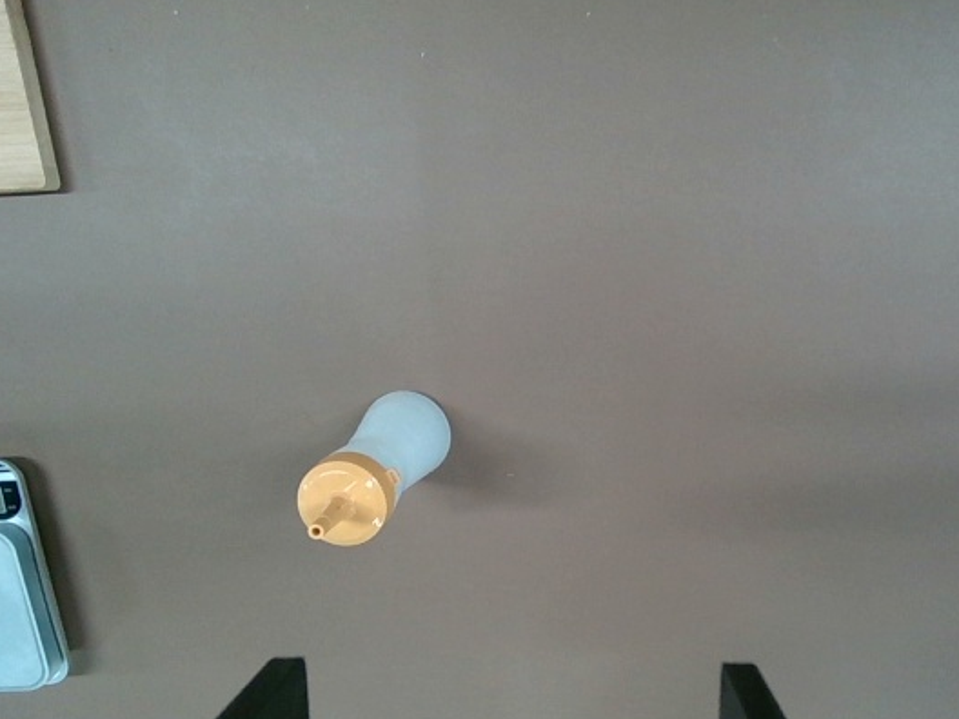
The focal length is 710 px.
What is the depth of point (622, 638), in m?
0.601
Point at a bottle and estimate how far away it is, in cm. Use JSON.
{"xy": [371, 471], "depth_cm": 40.3}
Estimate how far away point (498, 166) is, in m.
0.508
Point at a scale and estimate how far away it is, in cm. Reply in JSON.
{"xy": [13, 572], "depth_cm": 56.1}
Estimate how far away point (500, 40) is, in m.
0.487
